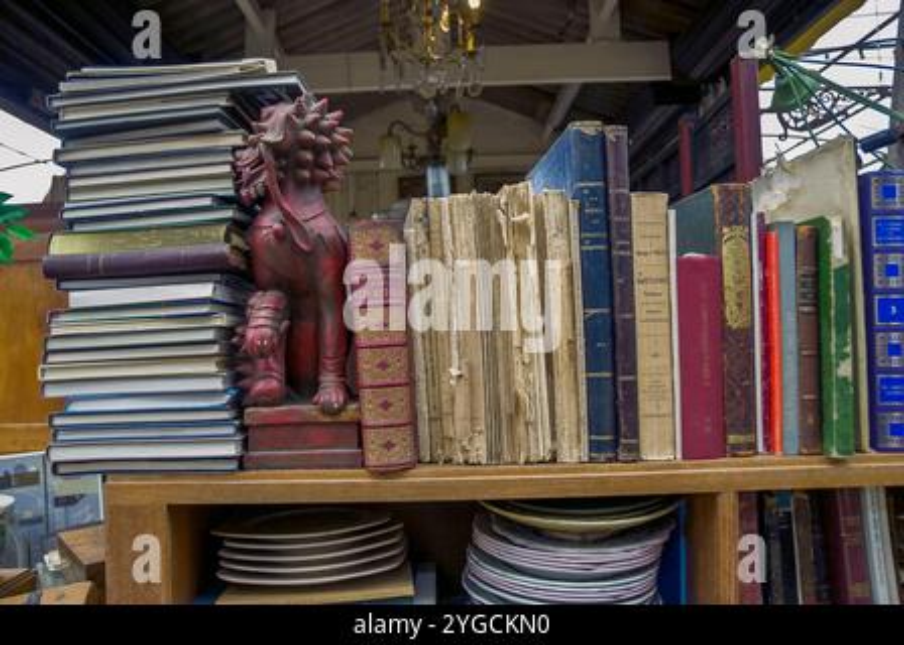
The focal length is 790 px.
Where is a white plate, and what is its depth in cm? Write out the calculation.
Location: (309, 579)
Edge pixels: (220, 579), (404, 561)
Apparent size = √((404 − 220)² + (579 − 561)²) = 185 px
True size ≈ 17.9 cm
Depth = focal length × true size / apparent size = 790 × 17.9 / 185 = 76.4 cm
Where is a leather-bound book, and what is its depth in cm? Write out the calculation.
Location: (624, 297)
Edge pixels: (616, 127), (632, 458)
Apparent size = √((632 − 616)² + (458 − 127)²) = 331 px
True size ≈ 30.1 cm
Depth = focal length × true size / apparent size = 790 × 30.1 / 331 = 71.8 cm
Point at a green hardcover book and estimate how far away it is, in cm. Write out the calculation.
Location: (836, 339)
Edge pixels: (830, 218), (840, 456)
Apparent size = √((840 − 830)² + (456 − 218)²) = 238 px
True size ≈ 21.6 cm
Depth = focal length × true size / apparent size = 790 × 21.6 / 238 = 71.7 cm
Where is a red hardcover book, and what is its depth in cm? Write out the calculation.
Location: (382, 347)
Edge pixels: (374, 220), (390, 470)
Apparent size = √((390 − 374)² + (470 − 220)²) = 251 px
True size ≈ 22.4 cm
Depth = focal length × true size / apparent size = 790 × 22.4 / 251 = 70.5 cm
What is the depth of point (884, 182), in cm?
73.0
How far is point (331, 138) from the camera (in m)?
0.746
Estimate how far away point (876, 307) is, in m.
0.725
